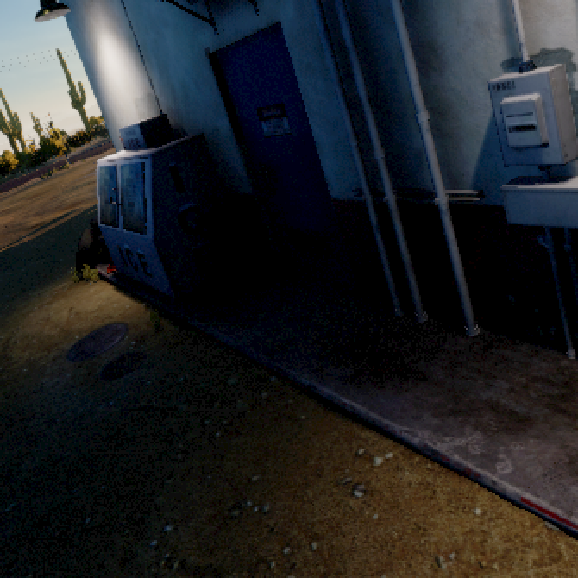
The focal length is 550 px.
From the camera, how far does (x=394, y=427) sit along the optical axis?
10.2 ft

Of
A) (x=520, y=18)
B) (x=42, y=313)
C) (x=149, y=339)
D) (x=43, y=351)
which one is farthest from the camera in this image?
(x=42, y=313)

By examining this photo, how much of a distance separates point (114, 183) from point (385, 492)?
4628 mm

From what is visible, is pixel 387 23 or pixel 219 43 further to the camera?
pixel 219 43

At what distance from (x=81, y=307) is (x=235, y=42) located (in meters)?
3.88

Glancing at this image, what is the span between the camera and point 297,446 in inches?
131

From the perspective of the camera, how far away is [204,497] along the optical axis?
3142 millimetres

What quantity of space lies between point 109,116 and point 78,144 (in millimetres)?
44205

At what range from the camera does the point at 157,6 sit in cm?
499

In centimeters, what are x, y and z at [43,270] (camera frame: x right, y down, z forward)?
(-447, -35, 948)

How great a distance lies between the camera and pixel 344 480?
117 inches

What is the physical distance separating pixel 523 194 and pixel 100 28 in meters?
5.59

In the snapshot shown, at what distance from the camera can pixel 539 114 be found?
2.61 meters

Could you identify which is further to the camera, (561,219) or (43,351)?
(43,351)

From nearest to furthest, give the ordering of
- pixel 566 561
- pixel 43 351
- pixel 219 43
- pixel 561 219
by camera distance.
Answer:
pixel 566 561, pixel 561 219, pixel 219 43, pixel 43 351

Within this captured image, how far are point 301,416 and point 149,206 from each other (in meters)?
2.80

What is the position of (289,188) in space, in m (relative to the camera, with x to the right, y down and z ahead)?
(-0.02, -0.90, 4.85)

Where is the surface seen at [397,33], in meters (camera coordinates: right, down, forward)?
(0.57, -1.38, 2.96)

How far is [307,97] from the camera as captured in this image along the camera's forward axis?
13.0 ft

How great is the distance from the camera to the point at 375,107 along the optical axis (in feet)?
11.6

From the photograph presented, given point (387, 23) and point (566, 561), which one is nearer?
point (566, 561)

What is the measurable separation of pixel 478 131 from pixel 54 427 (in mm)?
3705

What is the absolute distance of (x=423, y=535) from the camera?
8.41 feet
